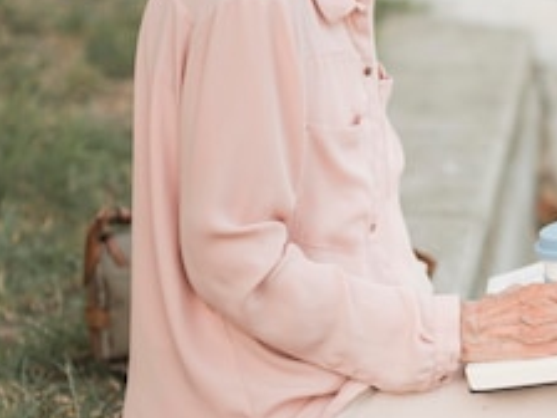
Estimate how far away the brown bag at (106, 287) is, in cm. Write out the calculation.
Edge pixels: (107, 208), (104, 364)
Physical span ~ 23.0 cm
Span in pixels = sqrt((107 - 104)**2 + (364 - 208)**2) = 156 px
Focal length ~ 2550 px
Depth = focal length * physical span / span in pixels = 2550 * 23.0 / 156 = 376.0 cm
